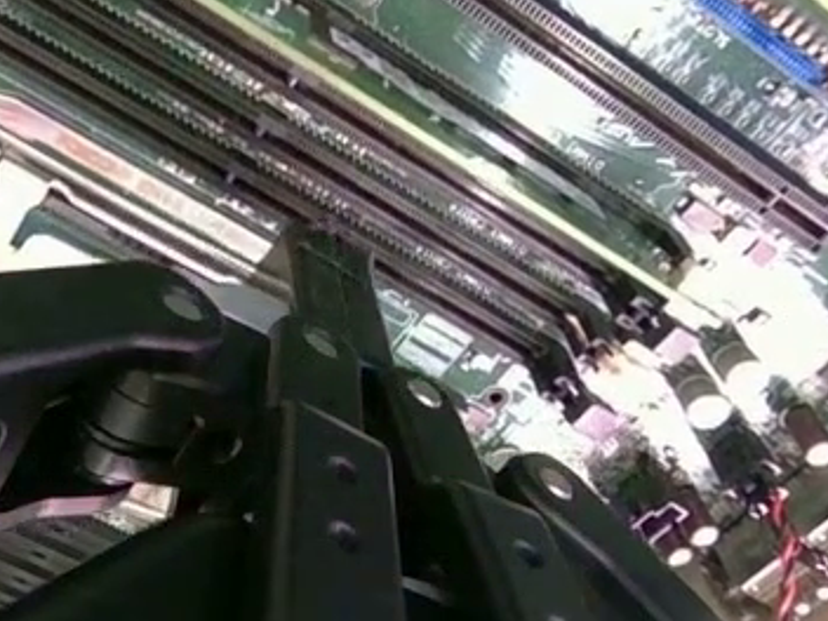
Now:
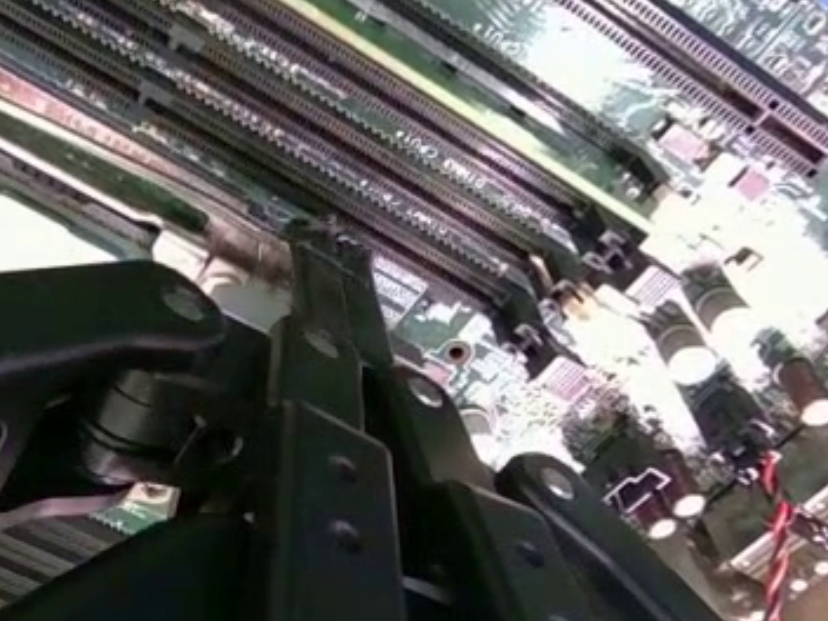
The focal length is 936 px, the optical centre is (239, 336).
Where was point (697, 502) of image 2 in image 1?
[711, 533]
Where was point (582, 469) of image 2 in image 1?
[605, 500]
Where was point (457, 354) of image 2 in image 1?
[496, 399]
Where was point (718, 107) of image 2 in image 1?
[734, 189]
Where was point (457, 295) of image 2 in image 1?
[499, 348]
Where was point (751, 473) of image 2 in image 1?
[761, 509]
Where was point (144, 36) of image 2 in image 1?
[233, 123]
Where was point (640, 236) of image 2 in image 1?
[664, 300]
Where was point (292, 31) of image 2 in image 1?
[363, 120]
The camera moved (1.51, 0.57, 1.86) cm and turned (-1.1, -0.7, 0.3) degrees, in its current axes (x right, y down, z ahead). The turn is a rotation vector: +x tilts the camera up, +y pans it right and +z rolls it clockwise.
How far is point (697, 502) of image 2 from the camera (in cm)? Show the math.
In image 1: (711, 533)
Lens distortion: small
With the camera's turn undone = (711, 533) rotated by (1.1, 0.7, -0.3) degrees = (725, 513)
Disparity in x = 725 - 697 = 28 px
Pixels from centre = 725 - 239 = 486 px
Depth = (focal length * move right - pixels from centre * move ahead) / disparity = (936 * 1.51 - 486 * 1.86) / 28 = (1413.36 - 903.96) / 28 = 509.4 / 28 = 18.2 cm
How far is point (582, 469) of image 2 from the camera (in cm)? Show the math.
In image 1: (605, 500)
Lens distortion: small
With the camera's turn undone = (605, 500) rotated by (1.1, 0.7, -0.3) degrees = (618, 480)
Disparity in x = 618 - 582 = 36 px
Pixels from centre = 618 - 239 = 379 px
Depth = (focal length * move right - pixels from centre * move ahead) / disparity = (936 * 1.51 - 379 * 1.86) / 36 = (1413.36 - 704.94) / 36 = 708.42 / 36 = 19.7 cm
